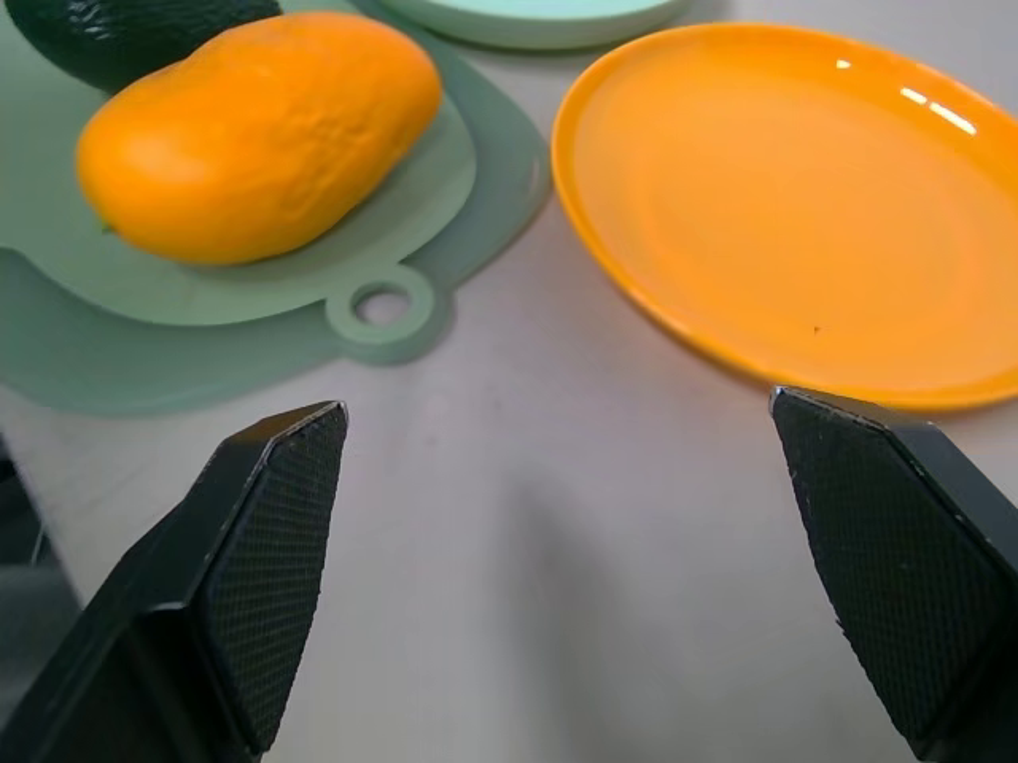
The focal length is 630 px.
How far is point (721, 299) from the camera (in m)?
0.200
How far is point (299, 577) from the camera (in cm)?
7.8
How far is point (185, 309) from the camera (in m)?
0.186
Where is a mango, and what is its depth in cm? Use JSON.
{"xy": [253, 135], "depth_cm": 15.7}
